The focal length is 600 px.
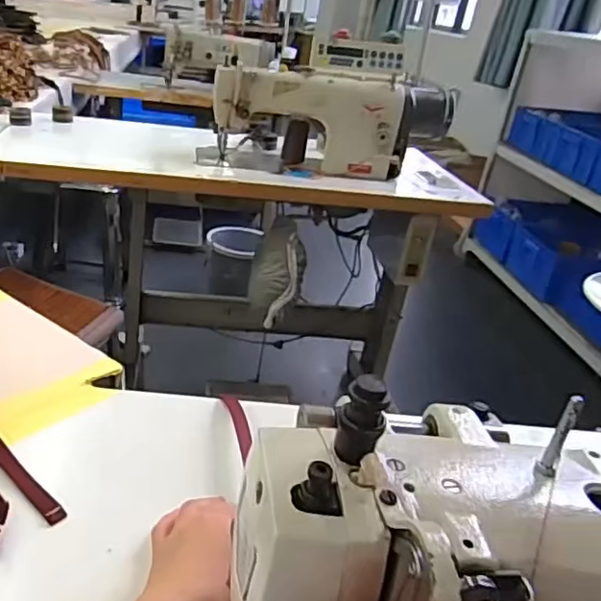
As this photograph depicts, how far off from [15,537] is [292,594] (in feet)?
0.971

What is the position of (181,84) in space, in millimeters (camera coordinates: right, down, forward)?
(-521, -941, 2528)

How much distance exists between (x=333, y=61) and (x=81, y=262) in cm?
141.6

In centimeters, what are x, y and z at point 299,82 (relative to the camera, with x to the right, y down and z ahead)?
(-1.1, -50.9, 140.0)

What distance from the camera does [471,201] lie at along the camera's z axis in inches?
57.63

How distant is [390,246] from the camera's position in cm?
176.8

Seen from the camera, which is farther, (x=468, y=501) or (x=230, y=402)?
(x=230, y=402)

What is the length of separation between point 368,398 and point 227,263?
189.3 centimetres

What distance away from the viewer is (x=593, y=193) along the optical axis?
90.48 inches

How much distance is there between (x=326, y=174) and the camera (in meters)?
1.477

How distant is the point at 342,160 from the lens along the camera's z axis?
1509mm

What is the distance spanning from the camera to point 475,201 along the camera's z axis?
147.0cm

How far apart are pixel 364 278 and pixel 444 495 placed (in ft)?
5.331

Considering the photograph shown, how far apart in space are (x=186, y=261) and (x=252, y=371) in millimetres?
1151

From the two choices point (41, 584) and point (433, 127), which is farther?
point (433, 127)

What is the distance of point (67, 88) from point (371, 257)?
1.393 meters

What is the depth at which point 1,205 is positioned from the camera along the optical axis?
90.22 inches

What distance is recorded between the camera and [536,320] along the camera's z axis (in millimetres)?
2664

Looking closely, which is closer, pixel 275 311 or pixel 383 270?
pixel 275 311

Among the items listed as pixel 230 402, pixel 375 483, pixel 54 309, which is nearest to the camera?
pixel 375 483

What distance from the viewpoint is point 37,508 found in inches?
18.03

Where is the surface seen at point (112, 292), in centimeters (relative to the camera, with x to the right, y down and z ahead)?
(-69.4, -3.2, 211.5)

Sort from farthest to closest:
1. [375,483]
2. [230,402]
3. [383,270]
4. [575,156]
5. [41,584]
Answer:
[575,156], [383,270], [230,402], [41,584], [375,483]
